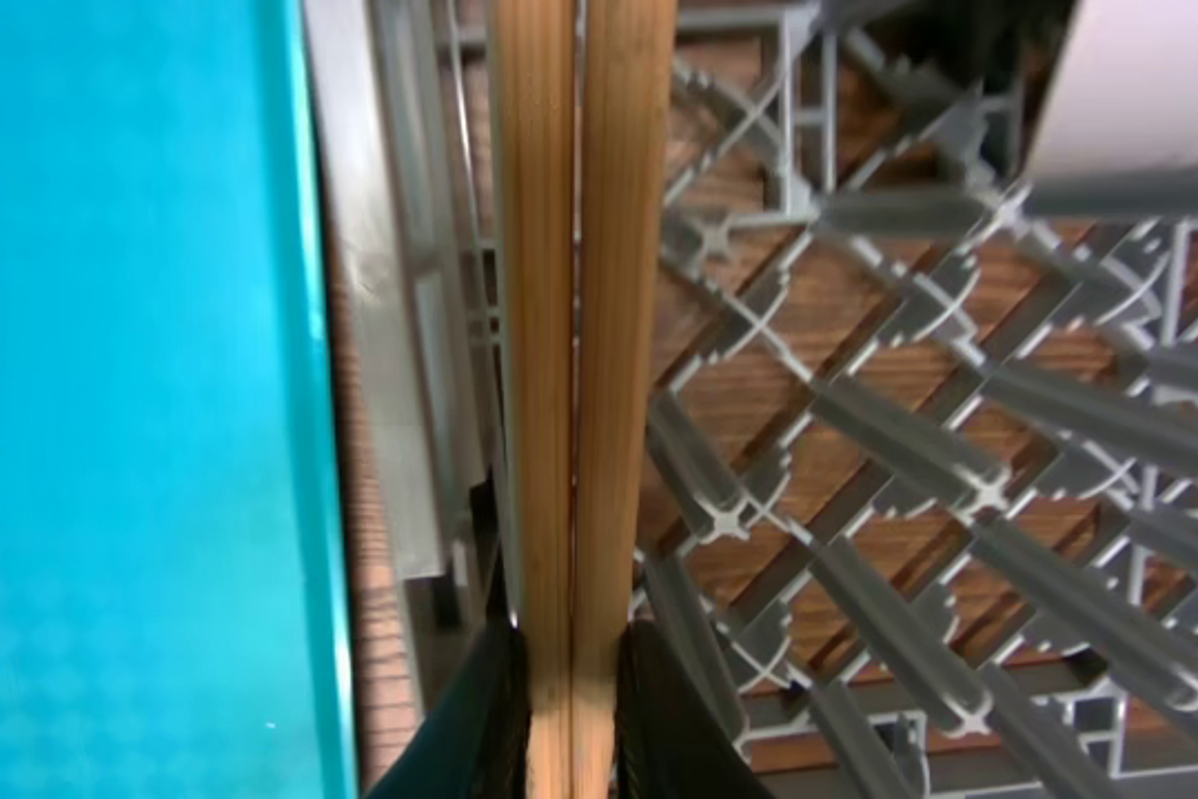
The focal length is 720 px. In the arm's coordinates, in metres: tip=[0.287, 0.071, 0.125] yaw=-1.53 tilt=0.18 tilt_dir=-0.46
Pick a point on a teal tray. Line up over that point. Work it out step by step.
Teal tray: pixel (109, 591)
Going straight down, the gripper lands at: (566, 660)
Offset right in the picture ≈ -0.137 m
Offset up in the picture ≈ -0.063 m, ignoring height (the point only appears above the landing spot because of the viewpoint)
Picture right, in the arm's axes = (cos(yaw), sin(yaw)) = (cos(-1.53), sin(-1.53)) = (0.041, -0.999)
Picture up, in the arm's axes = (-sin(yaw), cos(yaw)) = (0.999, 0.041)
Move = offset right · picture right + offset up · picture up = -0.137 · (0.041, -0.999) + (-0.063) · (0.999, 0.041) = (-0.069, 0.134) m
Target = tip + move = (0.287, 0.071) + (-0.069, 0.134) = (0.218, 0.205) m
Distance to move = √((-0.069)² + 0.134²) = 0.151 m
Lined up before moving (within 0.02 m)? 0.151 ≥ 0.02, so no
